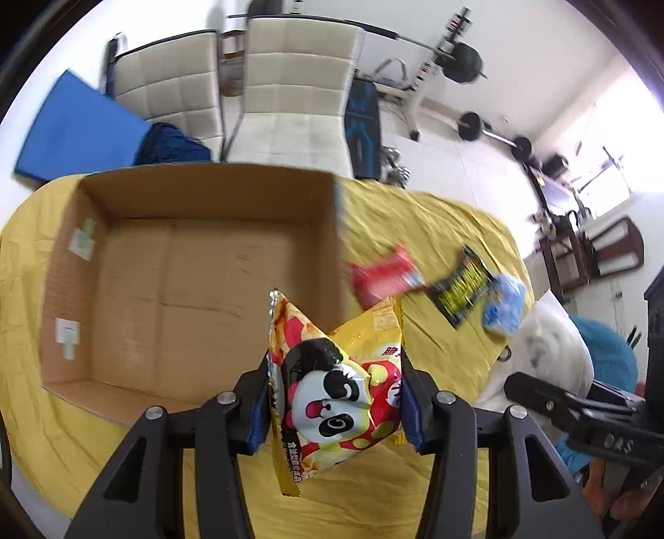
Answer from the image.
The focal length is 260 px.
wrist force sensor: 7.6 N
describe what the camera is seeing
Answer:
A black two-jawed gripper holds a colorful snack bag near an empty cardboard box and a few small packages on a yellow-covered table, with white chairs and gym weights in the background.
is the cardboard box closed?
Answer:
No, it's open.
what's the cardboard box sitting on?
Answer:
A table with a yellow cloth.
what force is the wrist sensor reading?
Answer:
7.6 N
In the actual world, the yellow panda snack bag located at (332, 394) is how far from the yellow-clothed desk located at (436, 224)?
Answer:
about 378 mm
